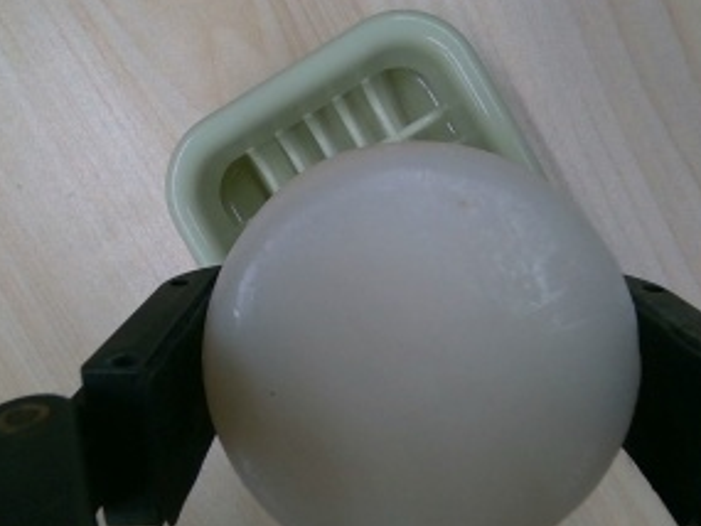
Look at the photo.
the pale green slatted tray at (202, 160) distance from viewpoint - 13 cm
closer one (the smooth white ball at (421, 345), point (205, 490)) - the smooth white ball at (421, 345)
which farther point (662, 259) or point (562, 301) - point (662, 259)
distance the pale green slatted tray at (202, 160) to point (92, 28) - 7 cm
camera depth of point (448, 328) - 7 cm
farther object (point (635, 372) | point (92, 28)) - point (92, 28)
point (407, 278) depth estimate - 7 cm
